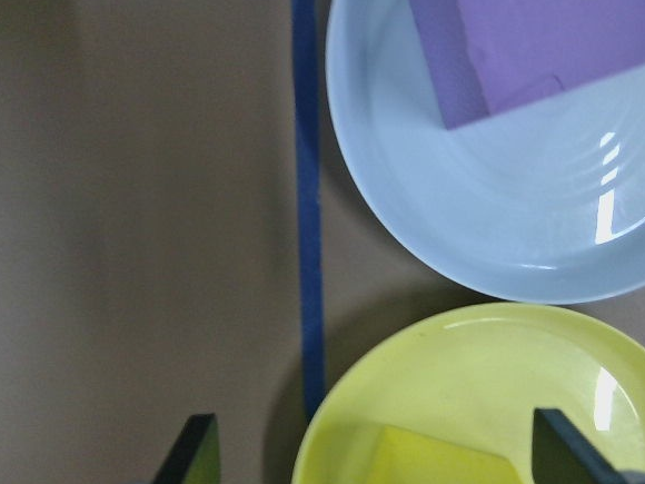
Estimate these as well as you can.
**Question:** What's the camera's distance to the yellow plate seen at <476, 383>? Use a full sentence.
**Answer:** Measured from the camera, the yellow plate seen at <476, 383> is 23.9 cm away.

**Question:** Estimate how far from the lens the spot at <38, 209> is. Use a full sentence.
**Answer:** Looking through the camera, the spot at <38, 209> is about 22.9 cm away.

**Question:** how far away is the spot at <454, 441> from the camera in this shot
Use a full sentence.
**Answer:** Judging by eye, the spot at <454, 441> is 24.5 cm from the camera.

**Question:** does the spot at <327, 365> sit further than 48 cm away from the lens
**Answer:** No

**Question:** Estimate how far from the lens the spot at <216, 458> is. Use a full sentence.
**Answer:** The spot at <216, 458> has a depth from the camera of 14.6 cm.

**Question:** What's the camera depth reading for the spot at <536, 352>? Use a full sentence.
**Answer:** The distance between the lens and the spot at <536, 352> is 23.7 cm.

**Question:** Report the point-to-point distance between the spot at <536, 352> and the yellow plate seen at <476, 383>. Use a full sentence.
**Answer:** A straight line from the spot at <536, 352> to the yellow plate seen at <476, 383> would be 3.1 cm long.

